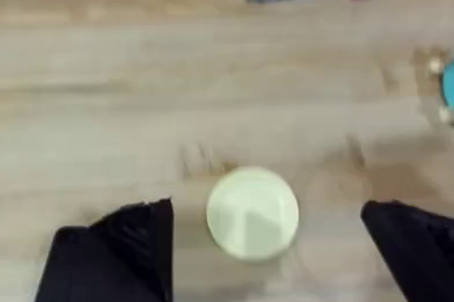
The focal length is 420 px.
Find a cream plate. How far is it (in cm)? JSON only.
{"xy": [253, 212], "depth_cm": 52.9}
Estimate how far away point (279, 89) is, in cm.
55.7
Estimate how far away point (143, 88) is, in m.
0.549
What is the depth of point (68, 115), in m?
0.538
